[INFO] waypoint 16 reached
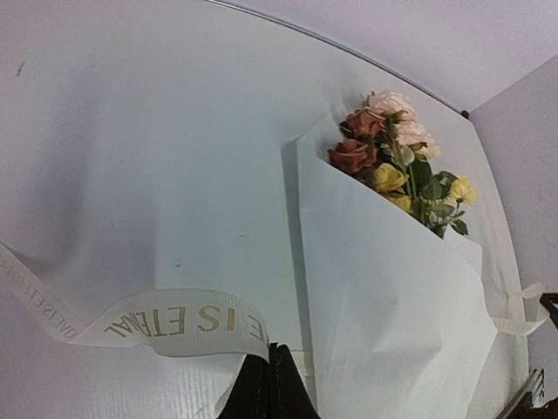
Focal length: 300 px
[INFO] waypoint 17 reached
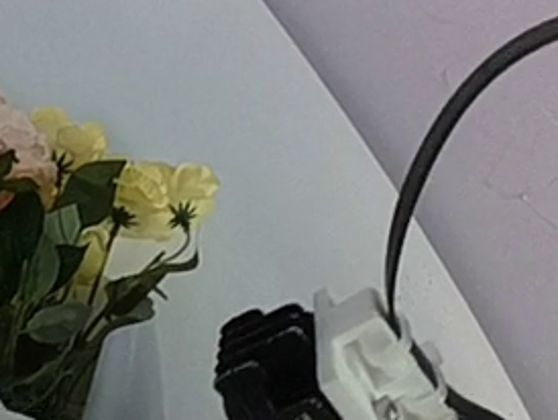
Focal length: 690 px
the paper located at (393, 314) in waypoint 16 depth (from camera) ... 212 mm.
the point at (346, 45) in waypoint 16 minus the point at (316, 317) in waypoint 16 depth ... 273 mm.
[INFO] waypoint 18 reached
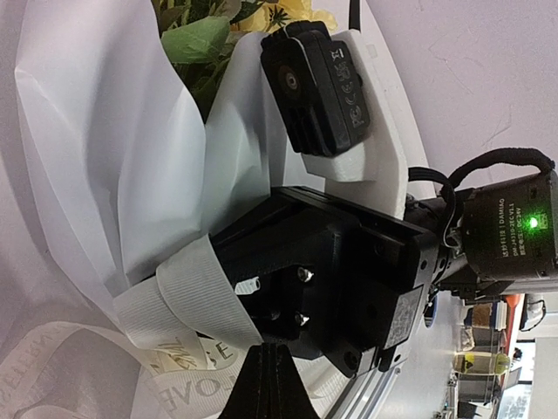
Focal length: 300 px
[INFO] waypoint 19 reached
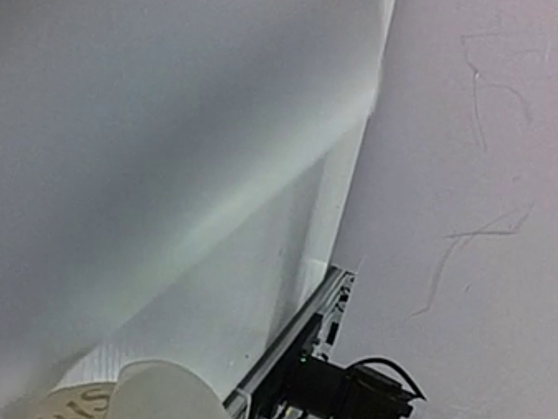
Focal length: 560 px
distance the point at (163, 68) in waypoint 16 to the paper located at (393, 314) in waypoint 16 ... 325 mm.
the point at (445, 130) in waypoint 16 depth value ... 561 mm.
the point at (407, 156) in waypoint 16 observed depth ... 347 mm.
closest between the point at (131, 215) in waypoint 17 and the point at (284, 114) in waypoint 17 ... The point at (131, 215) in waypoint 17.
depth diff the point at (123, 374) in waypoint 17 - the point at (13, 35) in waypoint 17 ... -233 mm.
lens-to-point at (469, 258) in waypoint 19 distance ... 688 mm.
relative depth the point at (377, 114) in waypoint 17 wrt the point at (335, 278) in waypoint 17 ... 221 mm.
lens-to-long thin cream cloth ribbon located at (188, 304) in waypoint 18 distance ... 96 mm.
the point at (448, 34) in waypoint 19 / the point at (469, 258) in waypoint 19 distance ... 279 mm.
